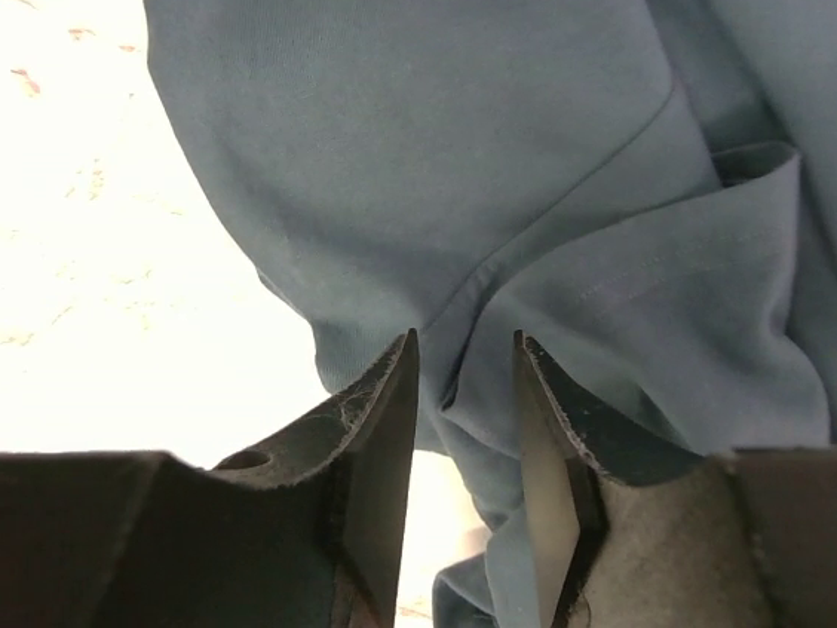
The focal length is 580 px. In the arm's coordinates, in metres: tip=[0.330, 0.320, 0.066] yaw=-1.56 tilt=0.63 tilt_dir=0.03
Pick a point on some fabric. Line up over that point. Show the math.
Fabric: pixel (451, 123)
Spot straight below the gripper: (464, 325)
Gap right in the picture ≈ -0.002 m
Gap up in the picture ≈ 0.057 m
Picture right, in the arm's axes = (cos(yaw), sin(yaw)) = (cos(-1.56), sin(-1.56)) = (0.011, -1.000)
Picture up, in the arm's axes = (-sin(yaw), cos(yaw)) = (1.000, 0.011)
Move = gap right × picture right + gap up × picture up = -0.002 × (0.011, -1.000) + 0.057 × (1.000, 0.011) = (0.057, 0.003) m
Goal = tip + move = (0.330, 0.320) + (0.057, 0.003) = (0.387, 0.323) m
Length of the move = √(0.057² + 0.003²) = 0.057 m
Already lined up (within 0.02 m)? 0.057 ≥ 0.02, so no
